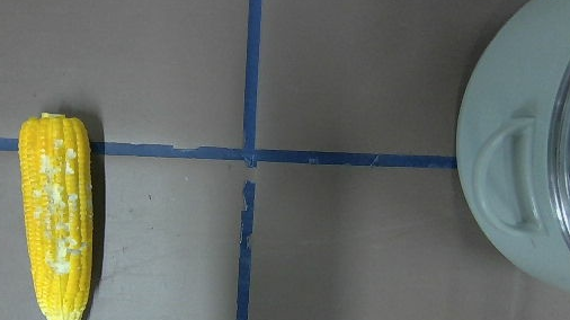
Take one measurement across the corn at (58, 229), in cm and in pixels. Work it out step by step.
Real size ≈ 4.7 cm
Opposite edges: (26, 231), (92, 228)
Size in pixels = √((92 - 26)² + (231 - 228)²) = 66 px
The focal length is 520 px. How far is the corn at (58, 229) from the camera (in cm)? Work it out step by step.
Distance = focal length × real size / size in pixels = 520 × 4.7 / 66 = 37.0 cm
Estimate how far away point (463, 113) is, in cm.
39.6
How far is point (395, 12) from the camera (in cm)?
41.1
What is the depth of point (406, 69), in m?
0.418
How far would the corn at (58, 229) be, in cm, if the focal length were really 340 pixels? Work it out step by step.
Distance = focal length × real size / size in pixels = 340 × 4.7 / 66 = 24.2 cm
